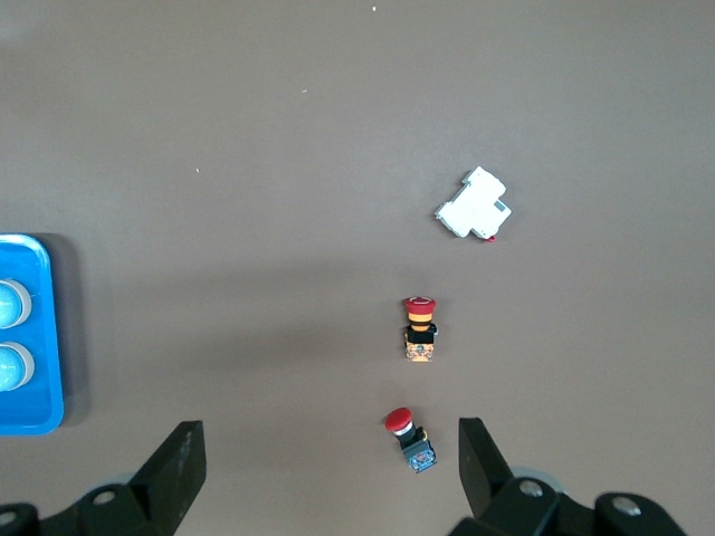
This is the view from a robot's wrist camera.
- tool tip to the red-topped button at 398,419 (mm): 423
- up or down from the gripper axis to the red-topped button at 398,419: down
